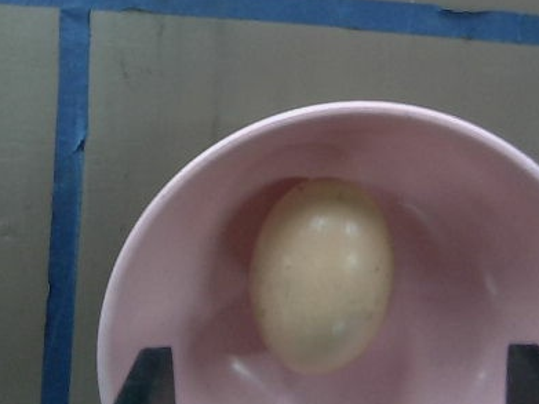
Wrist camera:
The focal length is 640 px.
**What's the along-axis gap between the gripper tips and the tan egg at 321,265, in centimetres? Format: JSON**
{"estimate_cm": 2.3}

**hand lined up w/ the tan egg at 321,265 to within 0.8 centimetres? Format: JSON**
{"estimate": false}

